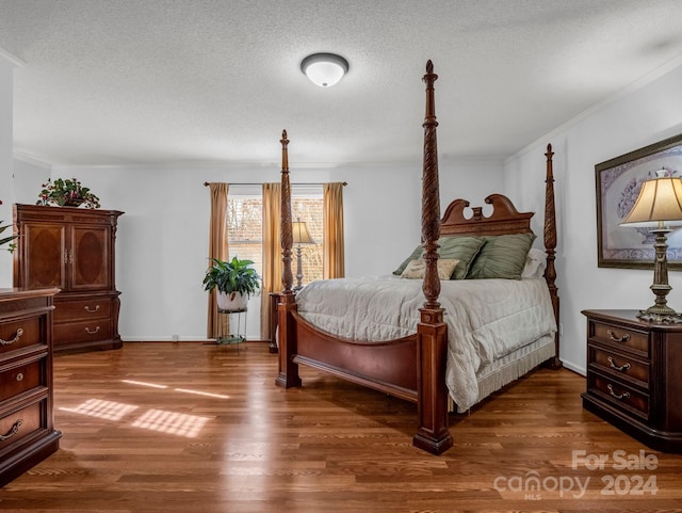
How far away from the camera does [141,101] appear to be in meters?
2.99

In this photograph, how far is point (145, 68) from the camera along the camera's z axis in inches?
97.2

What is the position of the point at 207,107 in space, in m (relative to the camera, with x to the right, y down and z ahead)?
(-1.15, -1.28, 3.11)

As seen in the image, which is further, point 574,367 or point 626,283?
point 574,367

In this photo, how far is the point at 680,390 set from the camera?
6.54 feet

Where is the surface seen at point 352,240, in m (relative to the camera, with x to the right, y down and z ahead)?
(0.15, -0.22, 4.95)

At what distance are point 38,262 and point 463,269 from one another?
15.1 ft

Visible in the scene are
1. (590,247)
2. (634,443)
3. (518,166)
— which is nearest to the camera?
(634,443)

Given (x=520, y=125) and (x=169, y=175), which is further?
(x=169, y=175)

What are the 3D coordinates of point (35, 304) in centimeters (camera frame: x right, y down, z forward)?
(-170, 27, 201)

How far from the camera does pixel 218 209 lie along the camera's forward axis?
4840mm

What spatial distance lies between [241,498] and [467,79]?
2932 mm

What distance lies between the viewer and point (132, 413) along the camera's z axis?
102 inches

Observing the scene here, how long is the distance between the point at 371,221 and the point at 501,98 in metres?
2.34

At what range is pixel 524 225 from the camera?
3783 millimetres

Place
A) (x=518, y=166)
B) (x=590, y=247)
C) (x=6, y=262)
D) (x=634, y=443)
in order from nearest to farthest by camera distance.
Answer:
(x=634, y=443), (x=6, y=262), (x=590, y=247), (x=518, y=166)

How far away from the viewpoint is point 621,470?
1.84 metres

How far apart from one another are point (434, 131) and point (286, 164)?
1.45 meters

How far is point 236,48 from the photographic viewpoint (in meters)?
2.21

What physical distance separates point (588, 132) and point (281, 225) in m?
2.88

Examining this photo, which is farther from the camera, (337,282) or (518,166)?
(518,166)

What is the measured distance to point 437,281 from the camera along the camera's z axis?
2.08 m

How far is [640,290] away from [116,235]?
225 inches
